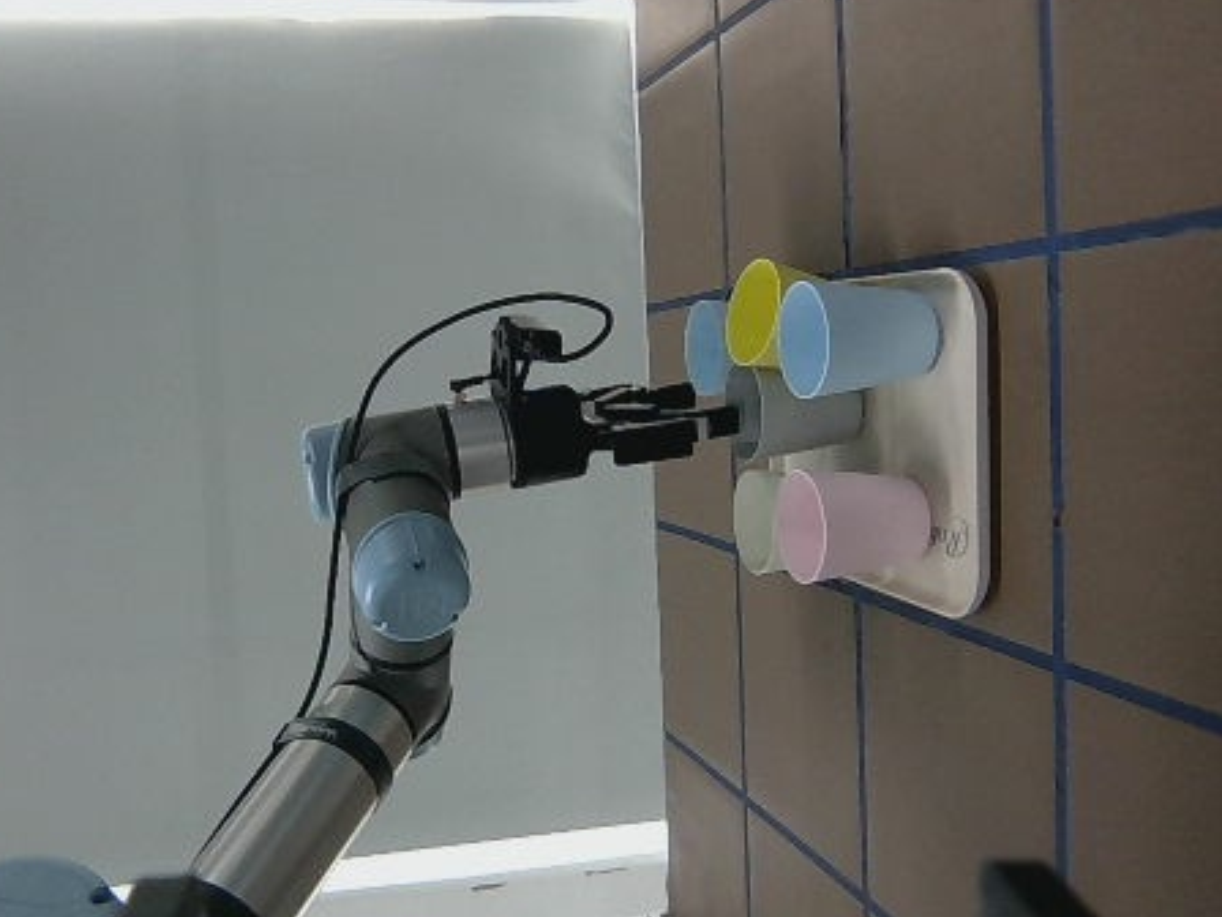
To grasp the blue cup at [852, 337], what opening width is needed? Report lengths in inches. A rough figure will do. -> 3 in
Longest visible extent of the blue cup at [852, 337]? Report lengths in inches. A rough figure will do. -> 4 in
